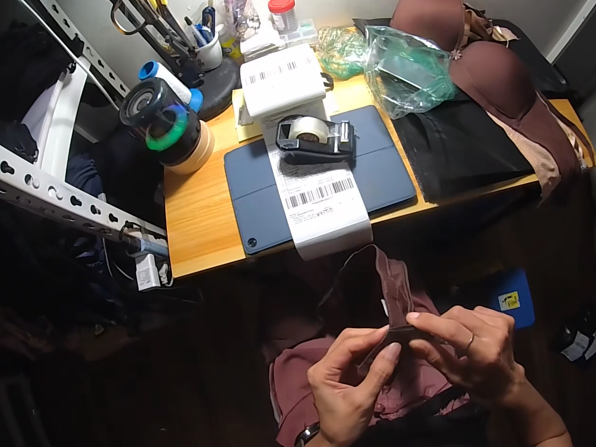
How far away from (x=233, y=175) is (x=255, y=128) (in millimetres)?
84

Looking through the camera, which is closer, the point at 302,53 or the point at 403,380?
the point at 302,53

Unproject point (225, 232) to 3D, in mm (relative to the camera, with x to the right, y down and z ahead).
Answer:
(-103, 11, 403)

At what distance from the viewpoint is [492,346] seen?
17.3cm

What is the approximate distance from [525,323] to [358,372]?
53.4 cm

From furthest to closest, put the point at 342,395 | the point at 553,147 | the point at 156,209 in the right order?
the point at 156,209 → the point at 553,147 → the point at 342,395

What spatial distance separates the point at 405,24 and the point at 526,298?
0.617 meters

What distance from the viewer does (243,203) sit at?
0.399 m

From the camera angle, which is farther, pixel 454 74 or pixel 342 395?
pixel 454 74

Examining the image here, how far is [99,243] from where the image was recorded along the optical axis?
50.4 centimetres

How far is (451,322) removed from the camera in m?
0.190

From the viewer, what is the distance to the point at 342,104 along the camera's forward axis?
0.425 meters

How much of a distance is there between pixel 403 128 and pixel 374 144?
0.053m

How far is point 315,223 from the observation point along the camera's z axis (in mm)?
370

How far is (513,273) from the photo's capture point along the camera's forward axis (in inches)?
21.01

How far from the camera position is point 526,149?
0.346 metres

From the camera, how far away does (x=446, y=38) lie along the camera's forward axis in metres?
0.350

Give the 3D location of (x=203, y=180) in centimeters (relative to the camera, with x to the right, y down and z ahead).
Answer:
(-14.6, -6.6, 43.0)

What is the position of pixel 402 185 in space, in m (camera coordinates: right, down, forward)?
(0.137, -0.052, 0.367)

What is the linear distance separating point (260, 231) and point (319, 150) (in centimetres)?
12.9

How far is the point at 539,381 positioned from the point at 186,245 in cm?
137.8

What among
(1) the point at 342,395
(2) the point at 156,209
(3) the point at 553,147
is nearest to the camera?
(1) the point at 342,395

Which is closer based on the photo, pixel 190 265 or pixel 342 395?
pixel 342 395
